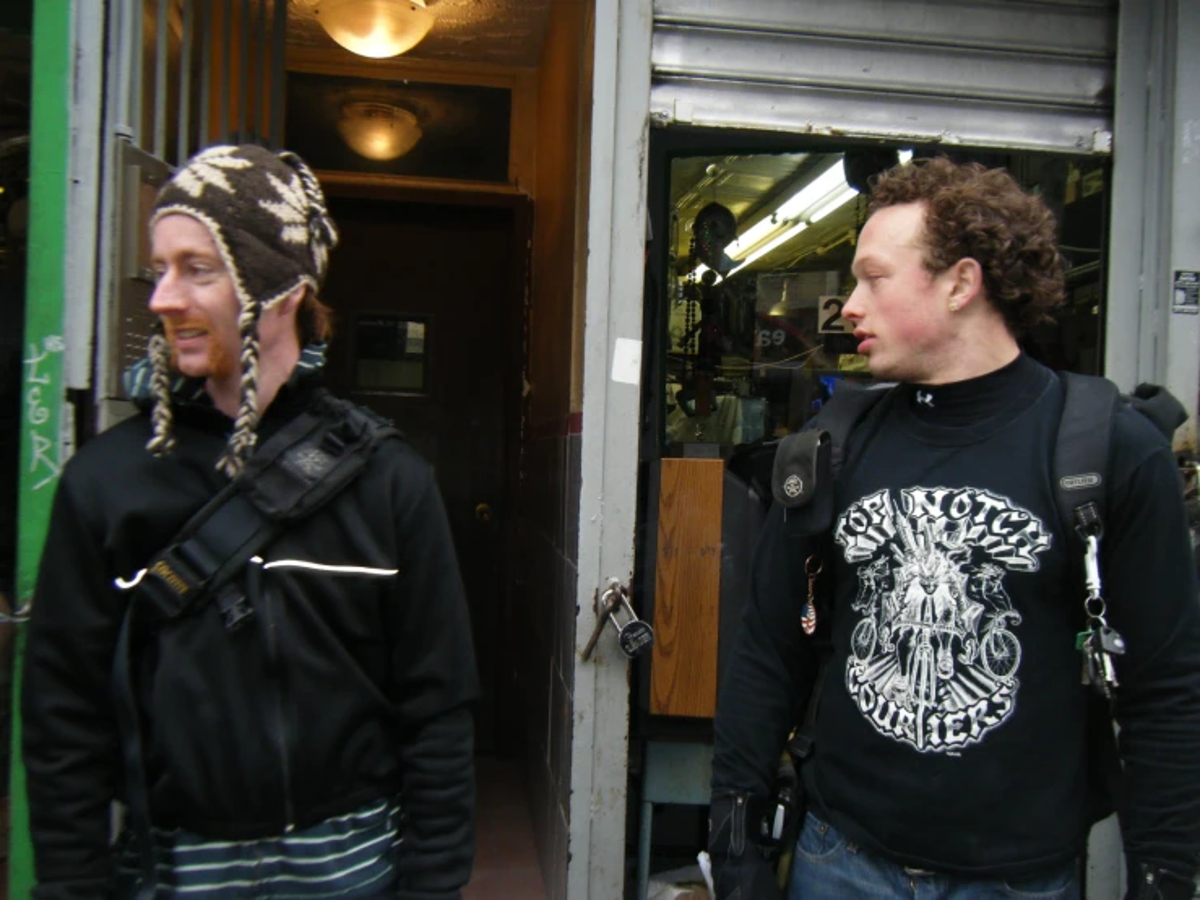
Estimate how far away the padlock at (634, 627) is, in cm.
269.5
